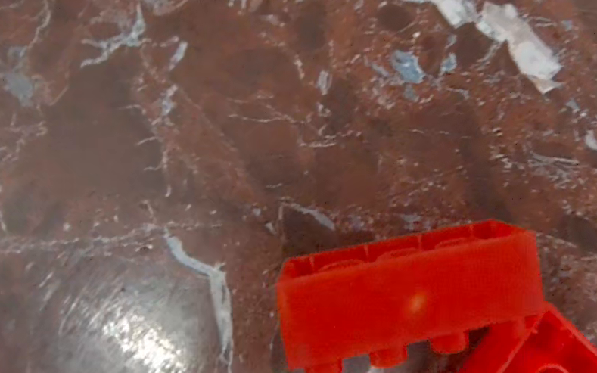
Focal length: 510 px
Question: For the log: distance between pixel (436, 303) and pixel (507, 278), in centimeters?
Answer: Around 1.8 cm.

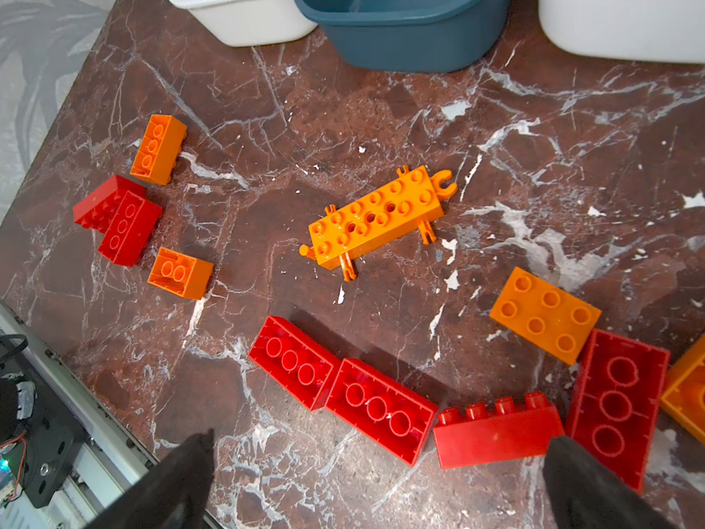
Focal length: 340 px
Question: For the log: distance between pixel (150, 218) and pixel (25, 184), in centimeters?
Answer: Around 28.8 cm.

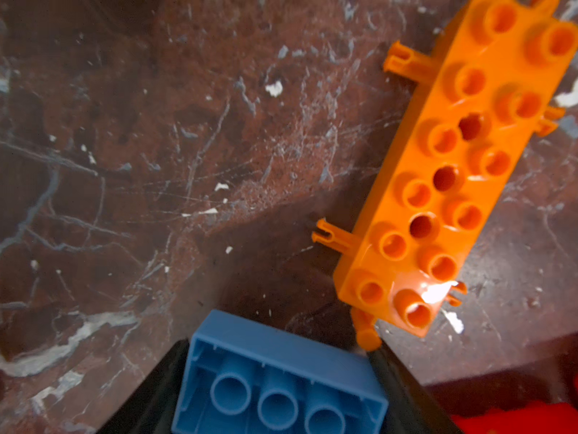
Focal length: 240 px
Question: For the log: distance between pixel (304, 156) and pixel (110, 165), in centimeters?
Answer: Around 8.5 cm.

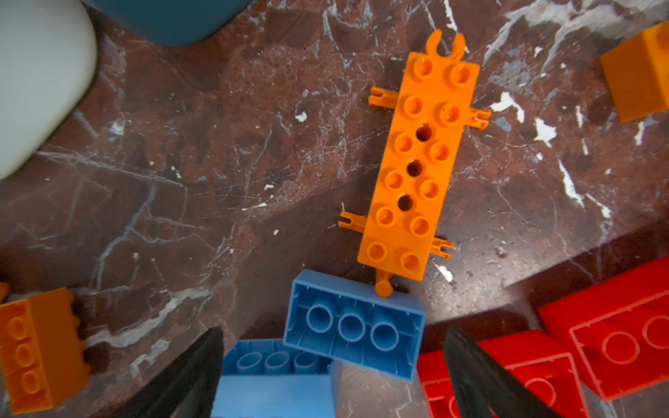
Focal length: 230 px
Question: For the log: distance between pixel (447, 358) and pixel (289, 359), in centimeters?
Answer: Around 8.0 cm.

